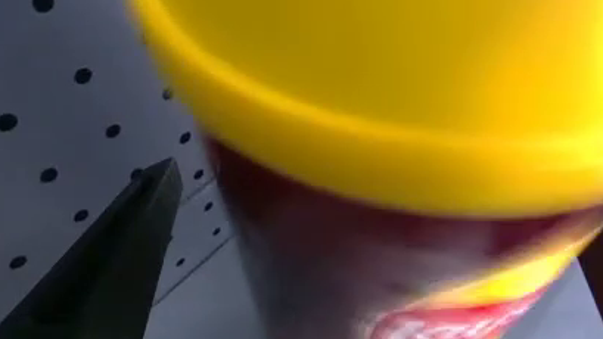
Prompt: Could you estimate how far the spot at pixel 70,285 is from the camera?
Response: 3.5 inches.

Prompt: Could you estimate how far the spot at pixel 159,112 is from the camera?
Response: 7.6 inches.

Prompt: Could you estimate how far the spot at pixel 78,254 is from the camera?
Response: 3.6 inches.

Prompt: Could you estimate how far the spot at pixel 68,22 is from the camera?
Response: 6.0 inches.

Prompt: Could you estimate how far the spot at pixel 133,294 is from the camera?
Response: 3.8 inches.

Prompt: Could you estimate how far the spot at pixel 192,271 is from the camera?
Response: 10.1 inches.

